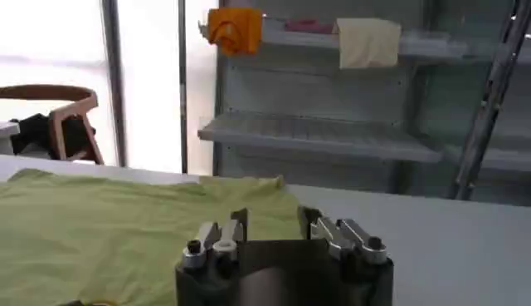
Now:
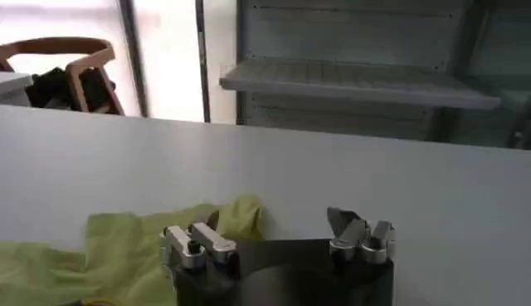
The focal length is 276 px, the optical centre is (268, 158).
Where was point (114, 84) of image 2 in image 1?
[94, 130]
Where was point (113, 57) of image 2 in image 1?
[96, 105]
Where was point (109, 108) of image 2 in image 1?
[87, 153]
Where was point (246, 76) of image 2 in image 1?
[223, 129]
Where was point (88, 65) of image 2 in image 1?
[71, 112]
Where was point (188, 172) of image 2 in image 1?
[169, 218]
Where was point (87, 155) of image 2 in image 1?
[78, 203]
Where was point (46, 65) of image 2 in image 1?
[27, 109]
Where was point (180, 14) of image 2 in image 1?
[164, 69]
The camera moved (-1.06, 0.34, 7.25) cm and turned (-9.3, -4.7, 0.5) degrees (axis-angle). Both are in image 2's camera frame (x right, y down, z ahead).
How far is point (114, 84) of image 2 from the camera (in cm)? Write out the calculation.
Match in image 1: (94, 130)
Lens distortion: small
Without the rotation = (94, 130) rotated by (9.3, 4.7, -0.5) degrees = (119, 87)
Parallax in x = 119 − 114 = 5 px, too small to triangulate
Estimated depth ≈ 156.7 cm
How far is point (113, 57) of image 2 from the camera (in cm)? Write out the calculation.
Match in image 1: (96, 105)
Lens distortion: small
Without the rotation = (96, 105) rotated by (9.3, 4.7, -0.5) degrees = (119, 62)
Parallax in x = 119 − 113 = 6 px, too small to triangulate
Estimated depth ≈ 143.6 cm
